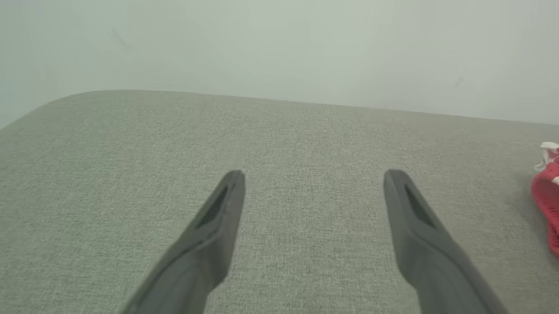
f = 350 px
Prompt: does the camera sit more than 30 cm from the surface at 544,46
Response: yep

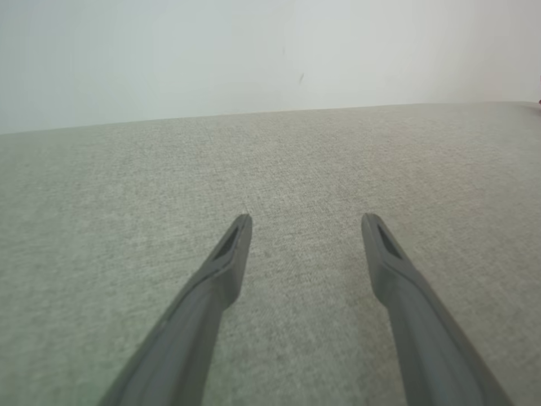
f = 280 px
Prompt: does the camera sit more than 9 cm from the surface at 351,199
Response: yep

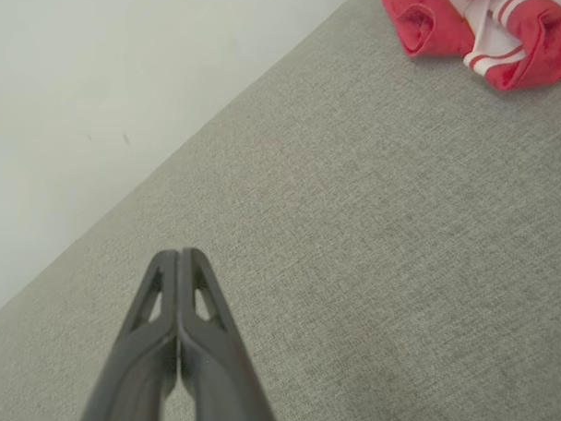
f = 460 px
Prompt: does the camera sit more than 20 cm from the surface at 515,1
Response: yep

